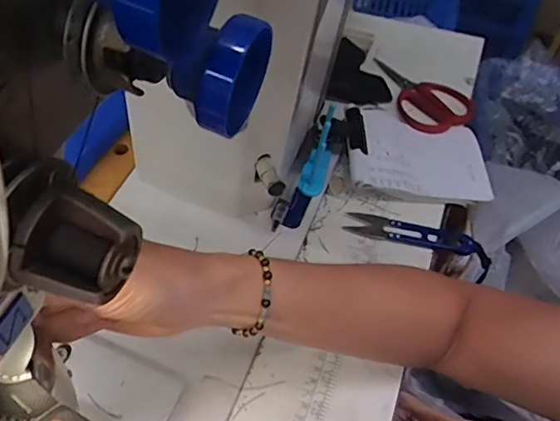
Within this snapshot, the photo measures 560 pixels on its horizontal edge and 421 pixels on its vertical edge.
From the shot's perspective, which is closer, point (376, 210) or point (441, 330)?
point (441, 330)

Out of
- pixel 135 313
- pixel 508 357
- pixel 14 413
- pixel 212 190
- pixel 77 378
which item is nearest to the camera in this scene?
pixel 14 413

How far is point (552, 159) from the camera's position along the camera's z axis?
3.606ft

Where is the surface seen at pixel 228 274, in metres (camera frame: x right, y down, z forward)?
(-0.027, 0.033, 0.271)

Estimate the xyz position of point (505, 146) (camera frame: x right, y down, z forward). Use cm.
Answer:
(46.0, -13.1, 105.3)

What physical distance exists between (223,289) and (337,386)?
0.593 feet

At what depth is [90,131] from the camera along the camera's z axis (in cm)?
49.3

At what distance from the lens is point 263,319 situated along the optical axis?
28.9 cm

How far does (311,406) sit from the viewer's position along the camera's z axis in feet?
1.285

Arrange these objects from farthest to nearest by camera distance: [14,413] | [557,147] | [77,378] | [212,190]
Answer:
[557,147]
[212,190]
[77,378]
[14,413]

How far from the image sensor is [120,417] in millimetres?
364

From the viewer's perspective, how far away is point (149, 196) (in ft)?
1.500

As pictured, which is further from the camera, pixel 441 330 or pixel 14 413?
pixel 441 330

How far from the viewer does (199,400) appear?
15.22 inches

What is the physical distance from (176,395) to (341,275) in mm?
159

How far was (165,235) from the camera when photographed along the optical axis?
1.501 ft

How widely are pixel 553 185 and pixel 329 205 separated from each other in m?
0.356

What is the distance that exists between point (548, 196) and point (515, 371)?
41.0 cm

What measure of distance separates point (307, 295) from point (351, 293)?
1.30 inches

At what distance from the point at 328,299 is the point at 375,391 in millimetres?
128

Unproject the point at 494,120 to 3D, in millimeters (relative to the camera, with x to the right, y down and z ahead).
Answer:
(414, -174, 996)

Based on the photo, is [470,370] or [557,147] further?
[557,147]

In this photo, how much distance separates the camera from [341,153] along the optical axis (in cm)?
53.4
